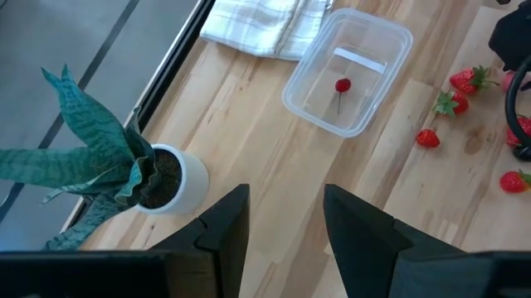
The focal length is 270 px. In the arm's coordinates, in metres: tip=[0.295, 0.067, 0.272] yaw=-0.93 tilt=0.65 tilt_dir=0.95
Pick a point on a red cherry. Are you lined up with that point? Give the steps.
Red cherry: pixel (343, 84)
Spot straight below the gripper: (323, 216)
Error right in the image ≈ 0.043 m
Error up in the image ≈ 0.190 m
Image right, in the arm's axes = (cos(yaw), sin(yaw)) = (cos(-0.93), sin(-0.93)) = (0.598, -0.802)
Image up, in the arm's axes = (-sin(yaw), cos(yaw)) = (0.802, 0.598)
Move = error right × image right + error up × image up = 0.043 × (0.598, -0.802) + 0.190 × (0.802, 0.598) = (0.178, 0.079) m
Goal = tip + move = (0.295, 0.067) + (0.178, 0.079) = (0.473, 0.146) m
Distance to move = √(0.178² + 0.079²) = 0.195 m
Lined up (within 0.02 m)? 0.195 ≥ 0.02, so no
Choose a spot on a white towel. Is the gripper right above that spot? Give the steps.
White towel: pixel (268, 28)
Spot straight below the gripper: (323, 216)
Error right in the image ≈ -0.068 m
Error up in the image ≈ 0.299 m
Image right, in the arm's axes = (cos(yaw), sin(yaw)) = (cos(-0.93), sin(-0.93)) = (0.598, -0.802)
Image up, in the arm's axes = (-sin(yaw), cos(yaw)) = (0.802, 0.598)
Move = error right × image right + error up × image up = -0.068 × (0.598, -0.802) + 0.299 × (0.802, 0.598) = (0.199, 0.233) m
Goal = tip + move = (0.295, 0.067) + (0.199, 0.233) = (0.494, 0.300) m
Distance to move = √(0.199² + 0.233²) = 0.306 m
Lined up (within 0.02 m)? 0.306 ≥ 0.02, so no
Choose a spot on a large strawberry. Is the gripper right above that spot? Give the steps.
Large strawberry: pixel (469, 81)
Spot straight below the gripper: (323, 216)
Error right in the image ≈ 0.202 m
Error up in the image ≈ 0.171 m
Image right, in the arm's axes = (cos(yaw), sin(yaw)) = (cos(-0.93), sin(-0.93)) = (0.598, -0.802)
Image up, in the arm's axes = (-sin(yaw), cos(yaw)) = (0.802, 0.598)
Move = error right × image right + error up × image up = 0.202 × (0.598, -0.802) + 0.171 × (0.802, 0.598) = (0.258, -0.060) m
Goal = tip + move = (0.295, 0.067) + (0.258, -0.060) = (0.553, 0.007) m
Distance to move = √(0.258² + (-0.060)²) = 0.265 m
Lined up (within 0.02 m)? 0.265 ≥ 0.02, so no
